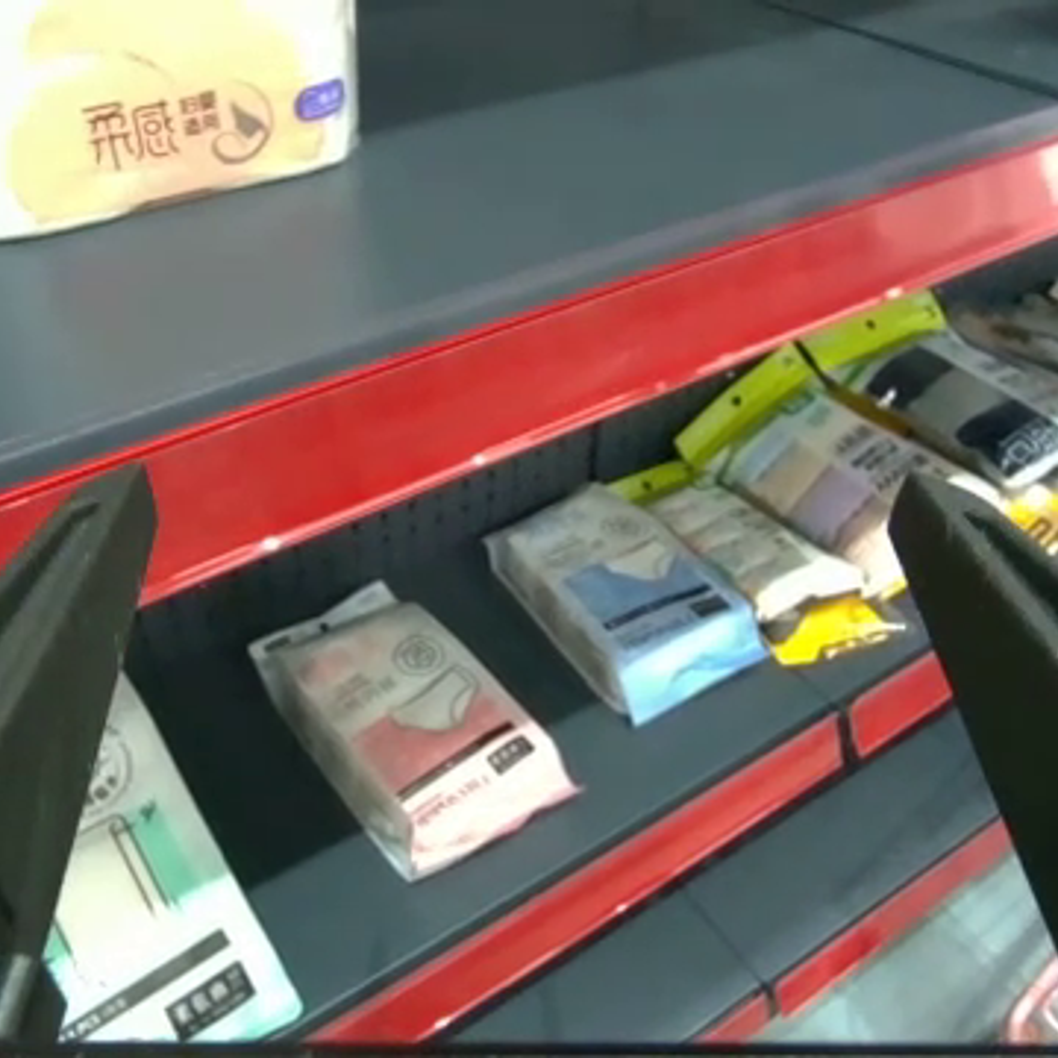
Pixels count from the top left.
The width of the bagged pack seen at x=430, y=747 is 13.0 centimeters.
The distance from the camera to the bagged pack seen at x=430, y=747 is 63.1 centimeters.
